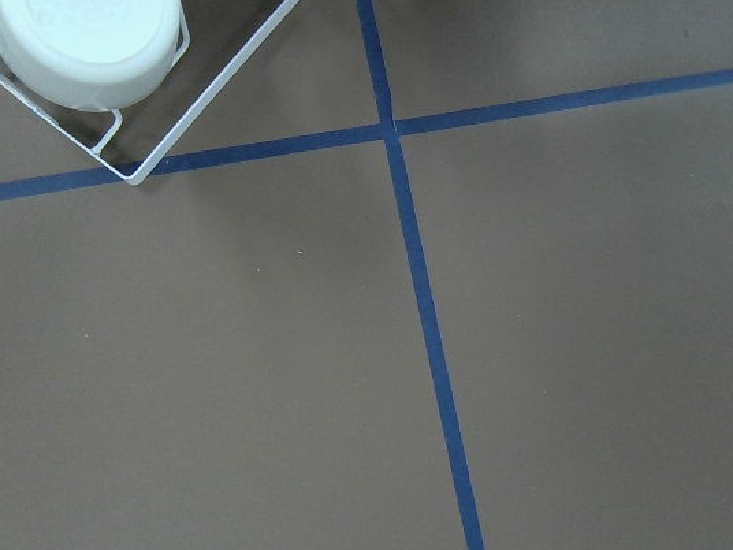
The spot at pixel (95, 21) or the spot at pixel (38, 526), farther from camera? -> spot at pixel (38, 526)
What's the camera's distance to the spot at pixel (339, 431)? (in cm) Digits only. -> 36.5
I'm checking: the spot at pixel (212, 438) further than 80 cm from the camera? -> nope
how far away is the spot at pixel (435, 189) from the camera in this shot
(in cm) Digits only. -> 38.5
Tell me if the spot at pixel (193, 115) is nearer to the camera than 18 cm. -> nope
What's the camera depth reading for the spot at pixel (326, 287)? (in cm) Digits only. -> 37.2
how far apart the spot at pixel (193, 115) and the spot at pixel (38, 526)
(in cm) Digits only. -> 24.2
